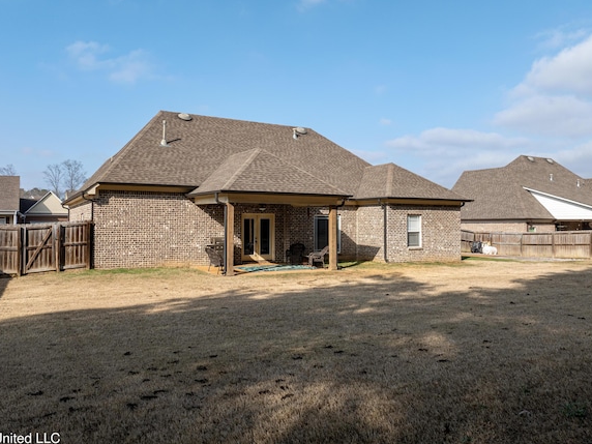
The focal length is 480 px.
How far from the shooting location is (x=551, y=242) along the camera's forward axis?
93.9 ft

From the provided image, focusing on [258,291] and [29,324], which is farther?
[258,291]

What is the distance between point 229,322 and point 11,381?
4006 mm

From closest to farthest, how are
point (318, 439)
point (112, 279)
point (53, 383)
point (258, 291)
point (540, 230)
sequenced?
point (318, 439), point (53, 383), point (258, 291), point (112, 279), point (540, 230)

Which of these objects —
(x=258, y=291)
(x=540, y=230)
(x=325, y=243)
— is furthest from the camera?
(x=540, y=230)

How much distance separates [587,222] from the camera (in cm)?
3659

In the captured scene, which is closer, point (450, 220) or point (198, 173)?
point (198, 173)

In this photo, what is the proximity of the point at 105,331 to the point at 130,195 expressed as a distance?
457 inches

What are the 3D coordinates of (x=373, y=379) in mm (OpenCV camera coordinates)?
(866, 1767, 5436)

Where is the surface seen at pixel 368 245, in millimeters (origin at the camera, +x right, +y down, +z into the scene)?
(3597, 1169, 23724)

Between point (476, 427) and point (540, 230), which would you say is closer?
point (476, 427)

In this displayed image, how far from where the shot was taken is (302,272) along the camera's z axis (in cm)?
1822

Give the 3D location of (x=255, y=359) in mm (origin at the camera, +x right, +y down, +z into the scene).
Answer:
(-542, 1821, 6379)

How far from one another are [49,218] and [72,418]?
1924 inches

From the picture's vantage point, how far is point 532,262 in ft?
79.3

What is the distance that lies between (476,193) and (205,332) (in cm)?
3503

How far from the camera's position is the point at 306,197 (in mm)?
18178

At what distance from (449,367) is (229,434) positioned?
2962mm

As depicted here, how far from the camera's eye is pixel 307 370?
19.2 ft

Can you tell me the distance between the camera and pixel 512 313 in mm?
9624

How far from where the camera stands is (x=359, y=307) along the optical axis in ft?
34.6

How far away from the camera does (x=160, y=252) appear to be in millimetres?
19469

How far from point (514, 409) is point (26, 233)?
16.9m
